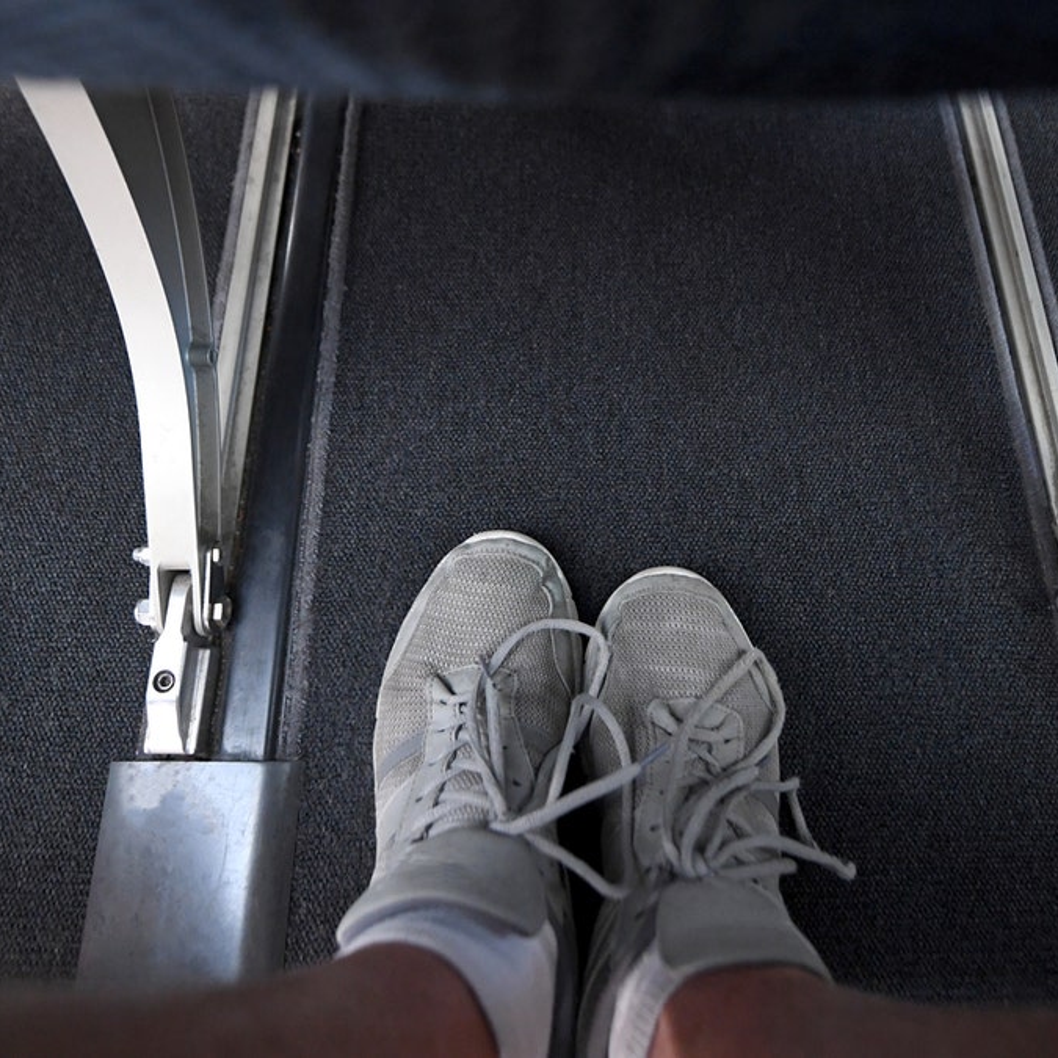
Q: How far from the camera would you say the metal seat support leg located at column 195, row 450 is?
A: about 47.2 cm
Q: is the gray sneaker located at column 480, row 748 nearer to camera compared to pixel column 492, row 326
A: yep
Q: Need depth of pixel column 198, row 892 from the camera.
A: about 49.1 cm
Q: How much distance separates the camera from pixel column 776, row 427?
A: about 58.1 cm
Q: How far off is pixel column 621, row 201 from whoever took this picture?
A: about 62.4 cm
